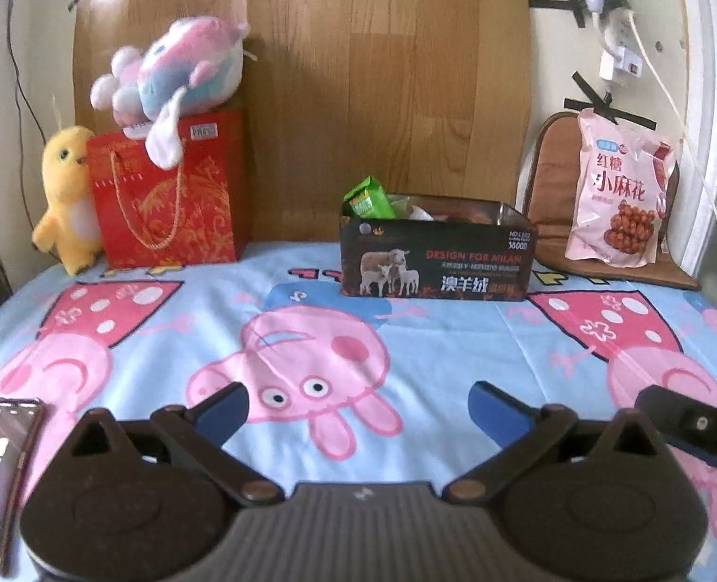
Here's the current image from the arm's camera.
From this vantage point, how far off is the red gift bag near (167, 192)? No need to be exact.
15 inches
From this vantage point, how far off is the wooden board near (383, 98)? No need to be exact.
17 inches
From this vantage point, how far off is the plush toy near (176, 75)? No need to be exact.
11 inches
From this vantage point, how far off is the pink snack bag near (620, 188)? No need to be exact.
15 inches
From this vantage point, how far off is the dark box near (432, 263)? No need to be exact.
13 inches
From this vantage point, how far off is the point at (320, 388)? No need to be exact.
10 inches
